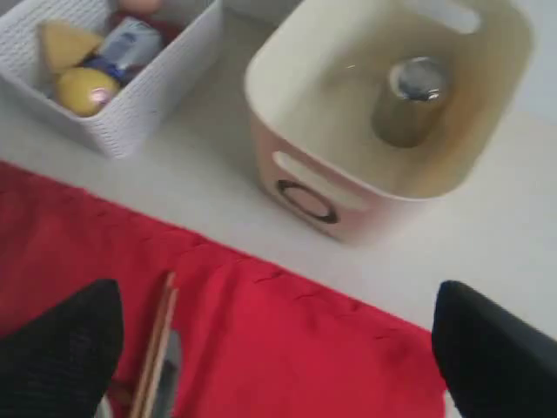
Give the depth of the spot at pixel (92, 306) relative to the camera.
10.0 centimeters

Could you check which is nearer to the camera, the spot at pixel (199, 141) or the spot at pixel (352, 235)?
the spot at pixel (352, 235)

please estimate depth for the spot at pixel (15, 141)
44.7 centimeters

Estimate the camera's range to the spot at pixel (365, 89).
50.3 centimeters

Need depth of the spot at pixel (424, 37) from the camera.
44.8 centimeters

What is the Euclidean distance between the spot at pixel (352, 235) and the spot at pixel (150, 213)?
19.7 centimeters

